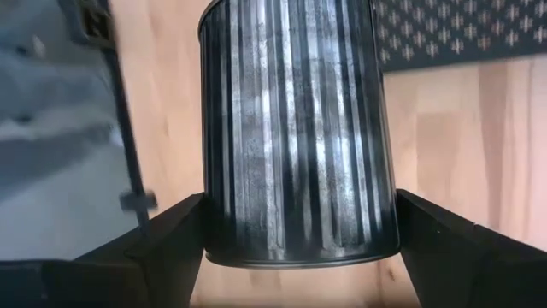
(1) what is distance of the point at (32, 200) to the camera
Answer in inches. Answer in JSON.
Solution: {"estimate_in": 18.2}
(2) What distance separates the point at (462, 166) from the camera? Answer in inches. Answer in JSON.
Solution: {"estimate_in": 13.0}
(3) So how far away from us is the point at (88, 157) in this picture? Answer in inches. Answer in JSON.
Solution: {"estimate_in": 16.8}
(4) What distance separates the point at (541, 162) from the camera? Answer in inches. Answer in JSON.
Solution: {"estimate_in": 12.3}
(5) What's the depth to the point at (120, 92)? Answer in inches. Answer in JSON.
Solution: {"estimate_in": 15.5}
